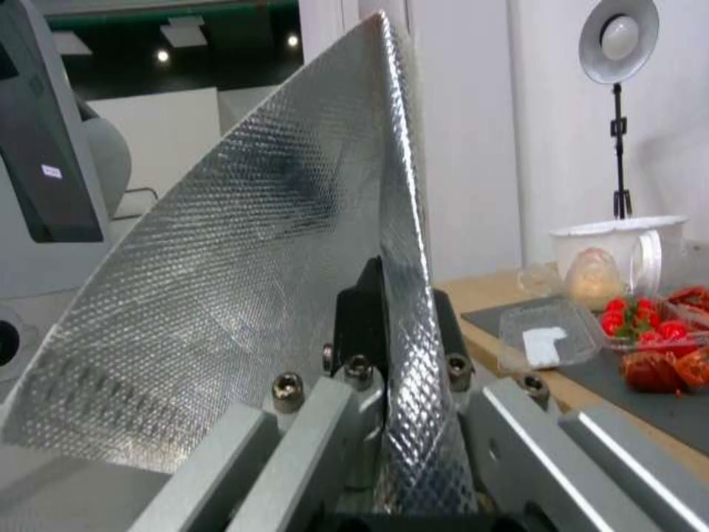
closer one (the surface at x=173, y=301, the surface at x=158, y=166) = The surface at x=173, y=301
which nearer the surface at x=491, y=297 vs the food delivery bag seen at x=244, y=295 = The food delivery bag seen at x=244, y=295
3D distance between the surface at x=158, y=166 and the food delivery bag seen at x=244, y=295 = 3280 millimeters
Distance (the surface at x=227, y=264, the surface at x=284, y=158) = 45 millimeters
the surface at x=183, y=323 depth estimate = 160 millimeters
